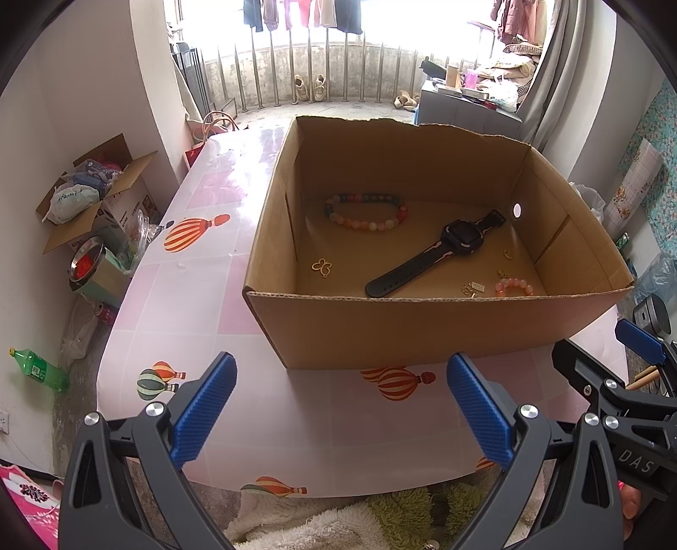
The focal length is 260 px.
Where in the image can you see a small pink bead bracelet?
(513, 287)

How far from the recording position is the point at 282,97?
1.641 m

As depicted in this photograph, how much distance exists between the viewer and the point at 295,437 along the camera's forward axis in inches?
6.85

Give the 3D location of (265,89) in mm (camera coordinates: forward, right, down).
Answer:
(1551, -582, -1528)

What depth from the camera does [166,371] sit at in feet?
0.637

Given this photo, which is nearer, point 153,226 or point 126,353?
point 126,353

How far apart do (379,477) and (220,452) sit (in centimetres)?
12.6

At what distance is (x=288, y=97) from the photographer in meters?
1.656

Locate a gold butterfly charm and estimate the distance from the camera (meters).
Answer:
[323,267], 0.265 meters

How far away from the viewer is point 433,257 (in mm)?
267

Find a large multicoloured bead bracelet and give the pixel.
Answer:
(364, 211)

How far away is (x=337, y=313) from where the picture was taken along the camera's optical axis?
0.124 metres

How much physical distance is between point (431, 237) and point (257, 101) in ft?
6.823

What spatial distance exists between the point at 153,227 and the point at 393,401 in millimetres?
923

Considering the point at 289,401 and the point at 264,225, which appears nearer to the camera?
the point at 264,225

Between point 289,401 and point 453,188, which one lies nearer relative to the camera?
point 289,401

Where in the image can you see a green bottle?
[38,369]

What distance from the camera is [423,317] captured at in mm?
130

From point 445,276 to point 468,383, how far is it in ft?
0.613

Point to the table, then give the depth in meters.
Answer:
[203, 271], 0.257 meters

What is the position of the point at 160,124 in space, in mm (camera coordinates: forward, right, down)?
(653, -667, -600)

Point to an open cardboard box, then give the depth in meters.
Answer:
[422, 325], 0.137 meters

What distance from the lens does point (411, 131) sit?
247 mm
